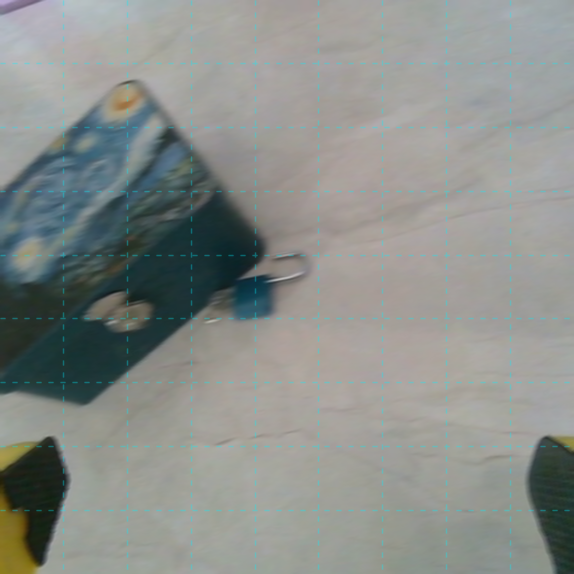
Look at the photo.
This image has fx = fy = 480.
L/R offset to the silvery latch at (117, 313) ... left: 4in
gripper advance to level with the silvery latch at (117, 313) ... 6in
